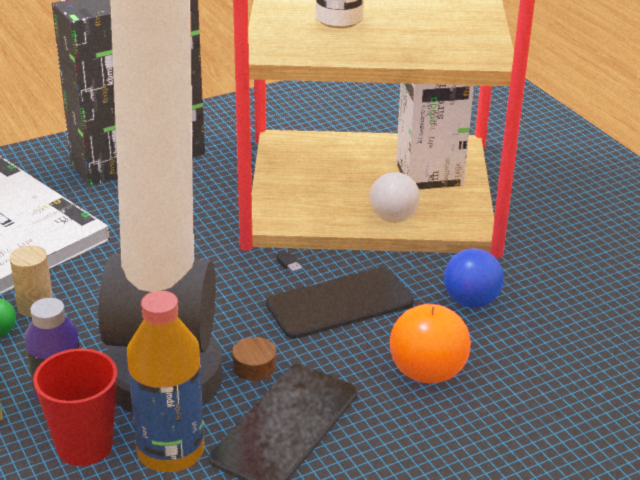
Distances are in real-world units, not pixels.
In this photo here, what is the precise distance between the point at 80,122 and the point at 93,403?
0.49 meters

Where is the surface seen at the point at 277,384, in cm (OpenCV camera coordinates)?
(-4.1, 14.0, 117.1)

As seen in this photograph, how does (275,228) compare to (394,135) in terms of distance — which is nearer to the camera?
(275,228)

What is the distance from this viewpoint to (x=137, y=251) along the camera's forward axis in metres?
1.07

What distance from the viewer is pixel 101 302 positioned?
3.575 ft

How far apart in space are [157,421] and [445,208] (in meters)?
0.51

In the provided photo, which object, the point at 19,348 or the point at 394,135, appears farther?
the point at 394,135

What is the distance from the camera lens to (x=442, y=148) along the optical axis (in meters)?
1.42

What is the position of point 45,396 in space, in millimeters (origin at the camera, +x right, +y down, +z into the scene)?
(-236, 134, 1037)

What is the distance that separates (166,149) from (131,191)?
0.170 ft

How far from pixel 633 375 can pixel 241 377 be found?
390mm

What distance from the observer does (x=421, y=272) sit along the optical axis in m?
1.34

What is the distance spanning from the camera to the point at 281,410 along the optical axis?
1.14 metres

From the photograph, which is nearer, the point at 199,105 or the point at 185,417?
the point at 185,417

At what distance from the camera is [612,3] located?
12.967 feet

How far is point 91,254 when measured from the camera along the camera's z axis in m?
1.36

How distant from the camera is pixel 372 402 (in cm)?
116.4
